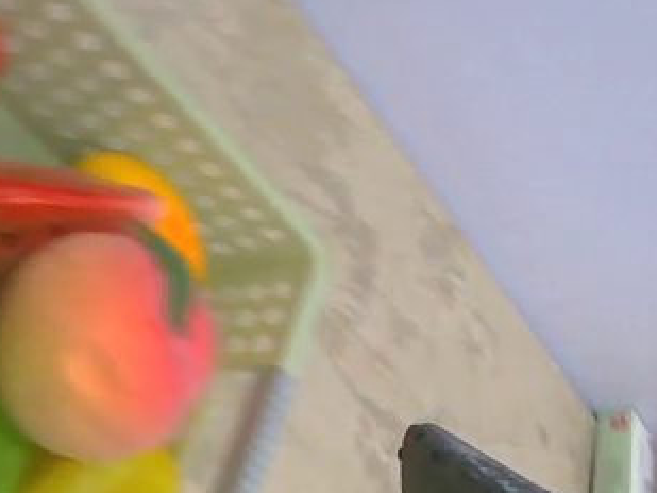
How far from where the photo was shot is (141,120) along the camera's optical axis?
33.5 centimetres

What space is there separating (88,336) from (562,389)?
1.944 ft

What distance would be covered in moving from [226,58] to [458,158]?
8.15 inches

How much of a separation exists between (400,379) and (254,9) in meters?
0.26

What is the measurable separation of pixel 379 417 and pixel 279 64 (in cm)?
23.0

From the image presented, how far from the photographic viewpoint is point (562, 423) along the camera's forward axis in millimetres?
745

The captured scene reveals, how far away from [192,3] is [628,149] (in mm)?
298

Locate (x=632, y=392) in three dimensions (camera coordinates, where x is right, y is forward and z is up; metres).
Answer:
(0.267, 0.775, -0.131)

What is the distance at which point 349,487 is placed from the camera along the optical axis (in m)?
0.50

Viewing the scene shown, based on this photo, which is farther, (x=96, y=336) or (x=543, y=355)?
(x=543, y=355)

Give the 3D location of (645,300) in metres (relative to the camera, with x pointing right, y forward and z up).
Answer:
(0.241, 0.679, -0.043)

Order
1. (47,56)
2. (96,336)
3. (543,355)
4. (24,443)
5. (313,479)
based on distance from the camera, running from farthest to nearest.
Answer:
(543,355), (313,479), (47,56), (24,443), (96,336)

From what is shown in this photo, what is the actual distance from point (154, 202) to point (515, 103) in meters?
0.33

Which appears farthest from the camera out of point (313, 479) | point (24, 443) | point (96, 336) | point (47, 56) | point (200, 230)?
point (313, 479)

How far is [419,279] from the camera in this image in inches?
23.67

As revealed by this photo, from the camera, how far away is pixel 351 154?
1.831ft

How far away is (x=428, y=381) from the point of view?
588 millimetres

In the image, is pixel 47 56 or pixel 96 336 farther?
pixel 47 56

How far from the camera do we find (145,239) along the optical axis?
0.28m

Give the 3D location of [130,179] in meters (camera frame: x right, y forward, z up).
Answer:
(-0.082, 0.337, 0.028)

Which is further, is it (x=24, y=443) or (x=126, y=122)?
(x=126, y=122)

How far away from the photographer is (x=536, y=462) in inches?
27.47

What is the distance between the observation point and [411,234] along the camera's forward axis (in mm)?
600
